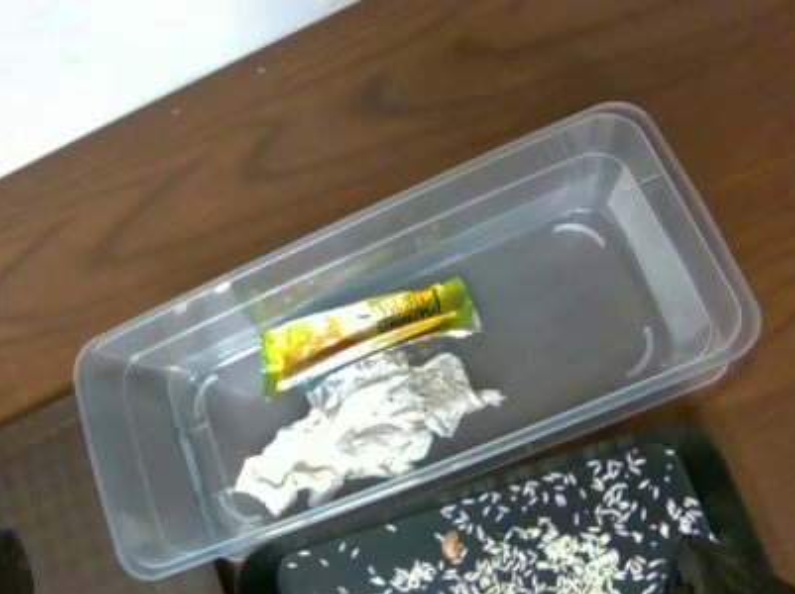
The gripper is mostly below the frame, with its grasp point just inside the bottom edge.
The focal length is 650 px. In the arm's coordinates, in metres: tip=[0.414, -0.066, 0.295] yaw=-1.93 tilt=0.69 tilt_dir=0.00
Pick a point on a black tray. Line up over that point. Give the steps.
Black tray: at (355, 531)
Spot straight below the gripper: (482, 517)
Offset right in the image ≈ -0.077 m
Offset up in the image ≈ -0.011 m
Image right, in the arm's axes = (cos(yaw), sin(yaw)) = (cos(-1.93), sin(-1.93)) = (-0.352, -0.936)
Image up, in the arm's axes = (-sin(yaw), cos(yaw)) = (0.936, -0.352)
Move = offset right × image right + offset up × image up = -0.077 × (-0.352, -0.936) + (-0.011) × (0.936, -0.352) = (0.017, 0.076) m
New position = tip + move = (0.414, -0.066) + (0.017, 0.076) = (0.431, 0.010) m
Distance to move = √(0.017² + 0.076²) = 0.078 m
Lined up already (within 0.02 m)? 0.078 ≥ 0.02, so no
